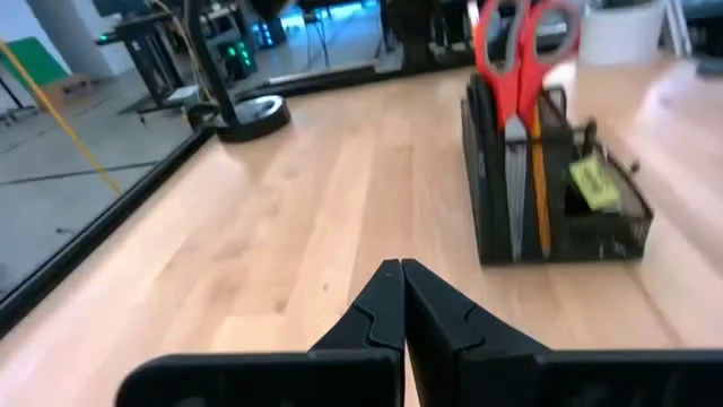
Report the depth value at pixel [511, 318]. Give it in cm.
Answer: about 22.8 cm
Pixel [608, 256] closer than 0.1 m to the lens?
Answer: no
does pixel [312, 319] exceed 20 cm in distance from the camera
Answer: yes
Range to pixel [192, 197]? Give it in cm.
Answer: about 46.0 cm
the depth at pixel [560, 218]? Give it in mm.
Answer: about 247 mm
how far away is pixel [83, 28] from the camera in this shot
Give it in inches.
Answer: about 198.0 in
